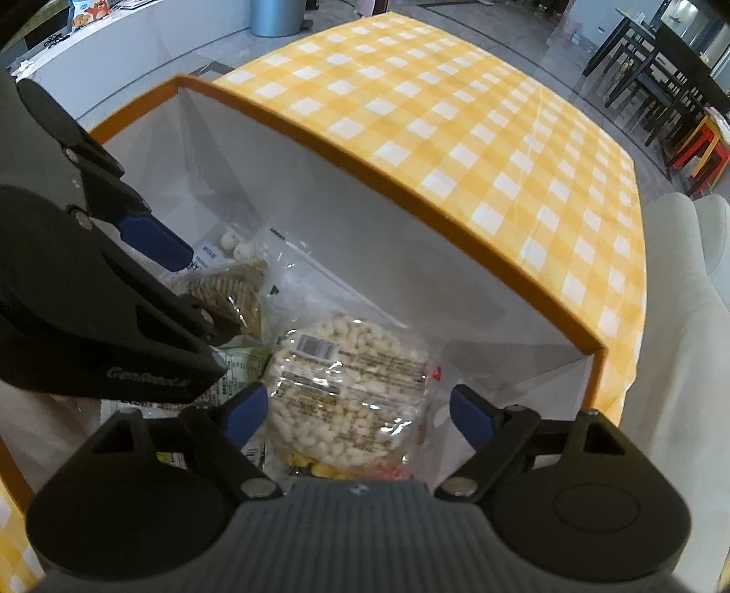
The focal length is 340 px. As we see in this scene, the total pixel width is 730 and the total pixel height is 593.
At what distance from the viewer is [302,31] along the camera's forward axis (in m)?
1.117

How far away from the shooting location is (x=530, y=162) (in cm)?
35.1

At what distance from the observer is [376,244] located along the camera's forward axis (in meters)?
0.178

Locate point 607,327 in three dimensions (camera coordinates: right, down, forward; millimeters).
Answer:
(243, 18, 277)

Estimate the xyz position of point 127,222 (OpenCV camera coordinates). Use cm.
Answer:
(-10.3, -3.8, 12.0)

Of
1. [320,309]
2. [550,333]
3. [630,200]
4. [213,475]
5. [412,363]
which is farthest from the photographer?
[630,200]

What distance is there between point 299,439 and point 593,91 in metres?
2.800

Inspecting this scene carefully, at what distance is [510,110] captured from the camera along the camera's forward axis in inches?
15.57

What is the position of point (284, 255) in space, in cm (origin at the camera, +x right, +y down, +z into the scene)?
(-5.6, -3.8, 23.8)

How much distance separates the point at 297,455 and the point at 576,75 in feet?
9.464

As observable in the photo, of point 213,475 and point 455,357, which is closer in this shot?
point 213,475

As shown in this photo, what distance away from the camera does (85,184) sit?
0.089m

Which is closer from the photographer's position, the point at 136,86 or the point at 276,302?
the point at 276,302

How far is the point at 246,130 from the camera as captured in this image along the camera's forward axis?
6.45 inches

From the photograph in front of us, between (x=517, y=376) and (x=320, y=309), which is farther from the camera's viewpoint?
(x=320, y=309)

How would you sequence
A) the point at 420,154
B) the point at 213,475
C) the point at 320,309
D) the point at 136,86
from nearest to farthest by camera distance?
the point at 213,475 < the point at 320,309 < the point at 420,154 < the point at 136,86

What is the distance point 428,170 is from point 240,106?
20.3 cm

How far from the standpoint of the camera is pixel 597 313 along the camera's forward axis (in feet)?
0.924

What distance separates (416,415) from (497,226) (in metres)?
0.211

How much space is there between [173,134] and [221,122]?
51 millimetres

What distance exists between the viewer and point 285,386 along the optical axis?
159 millimetres

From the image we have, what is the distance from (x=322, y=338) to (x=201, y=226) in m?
0.145

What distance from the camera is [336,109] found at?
0.320m
